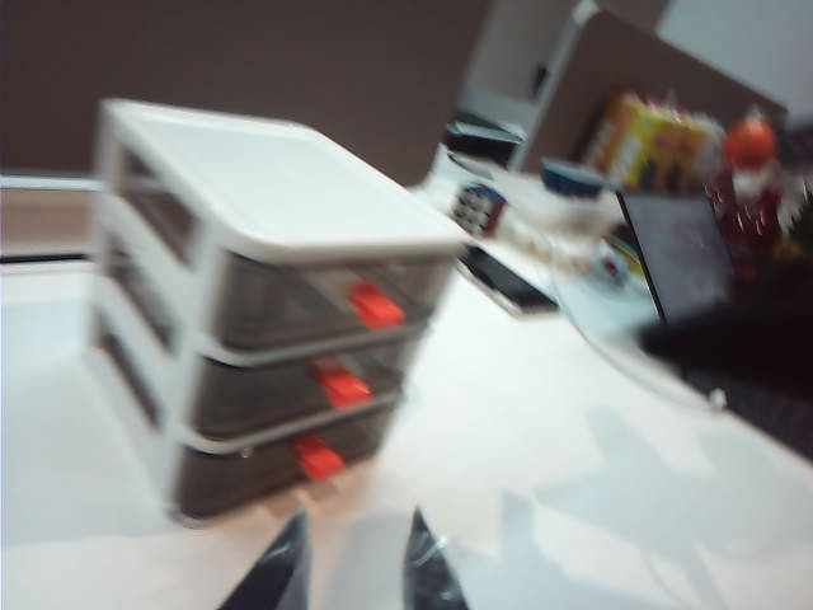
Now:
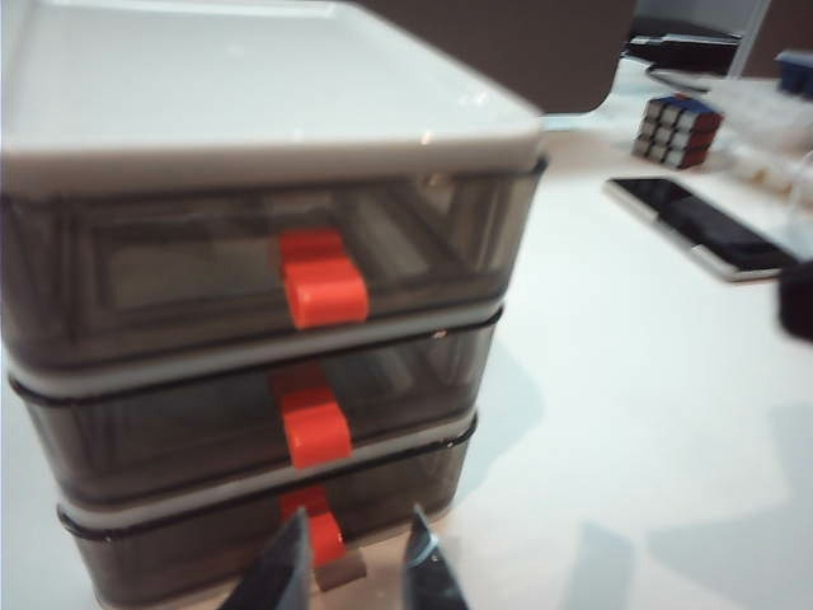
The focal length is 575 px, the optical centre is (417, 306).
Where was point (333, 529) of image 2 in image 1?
[332, 455]
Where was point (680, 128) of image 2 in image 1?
[478, 208]
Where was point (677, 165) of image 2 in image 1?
[478, 234]
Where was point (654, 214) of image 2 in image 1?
[468, 268]
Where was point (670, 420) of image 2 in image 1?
[494, 401]
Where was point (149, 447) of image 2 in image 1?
[257, 398]
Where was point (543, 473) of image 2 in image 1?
[428, 432]
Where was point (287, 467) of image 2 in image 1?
[313, 415]
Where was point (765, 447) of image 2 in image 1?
[545, 415]
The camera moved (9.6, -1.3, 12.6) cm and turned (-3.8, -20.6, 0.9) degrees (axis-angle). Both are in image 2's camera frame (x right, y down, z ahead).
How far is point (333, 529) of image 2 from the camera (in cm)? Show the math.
Match in image 1: (332, 455)
Lens distortion: small
With the camera's turn undone = (332, 455) rotated by (3.8, 20.6, -0.9) degrees = (543, 416)
Parallax in x = 543 - 333 = 210 px
Pixels from centre = 543 - 417 = 126 px
Depth = (focal length * move right - pixels from centre * move ahead) / parallax = (575 * 9.6 - 126 * 12.6) / 210 = (5520 - 1587.6) / 210 = 3932.4 / 210 = 18.7 cm
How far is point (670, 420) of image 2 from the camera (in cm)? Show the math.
Match in image 1: (494, 401)
Lens distortion: small
With the camera's turn undone = (494, 401) rotated by (3.8, 20.6, -0.9) degrees = (725, 368)
Parallax in x = 725 - 670 = 55 px
Pixels from centre = 725 - 417 = 308 px
Depth = (focal length * move right - pixels from centre * move ahead) / parallax = (575 * 9.6 - 308 * 12.6) / 55 = (5520 - 3880.8) / 55 = 1639.2 / 55 = 29.8 cm
